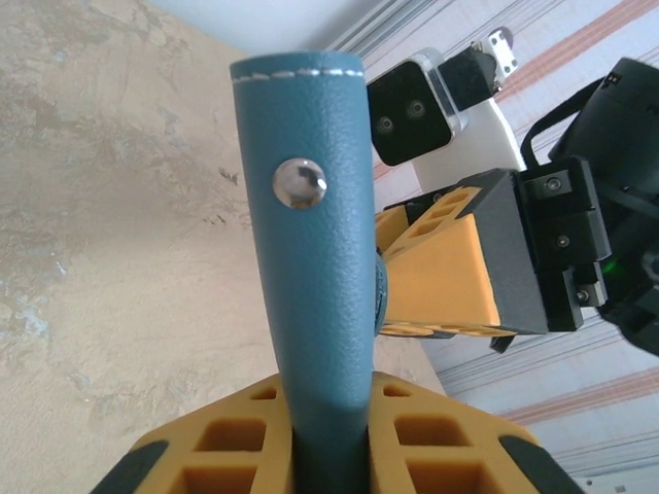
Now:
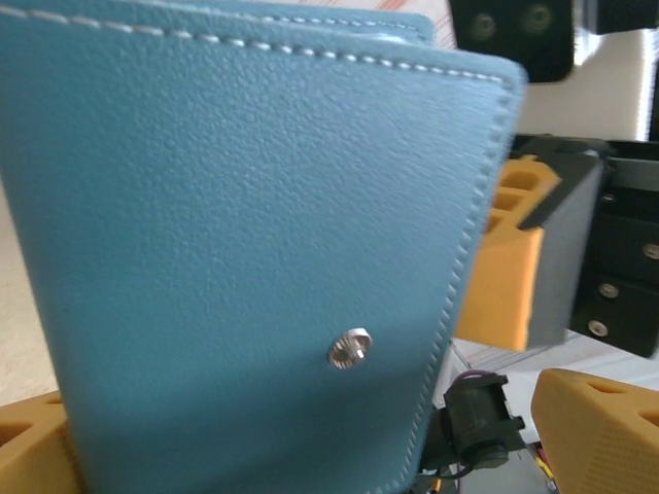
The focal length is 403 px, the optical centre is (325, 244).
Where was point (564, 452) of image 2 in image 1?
on the gripper
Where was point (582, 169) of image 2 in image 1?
moved
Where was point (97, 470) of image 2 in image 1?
on the gripper
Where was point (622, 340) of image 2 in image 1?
moved
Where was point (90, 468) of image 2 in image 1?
on the gripper
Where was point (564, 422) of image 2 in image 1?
on the gripper
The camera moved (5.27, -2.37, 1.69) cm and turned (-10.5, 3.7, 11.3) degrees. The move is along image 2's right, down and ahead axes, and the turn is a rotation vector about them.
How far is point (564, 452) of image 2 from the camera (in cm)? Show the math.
In image 1: it moves with the camera, so can't triangulate
Depth by eye: about 8.1 cm
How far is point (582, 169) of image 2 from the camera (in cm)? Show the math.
In image 1: it moved, so can't triangulate
Depth by eye: about 11.4 cm
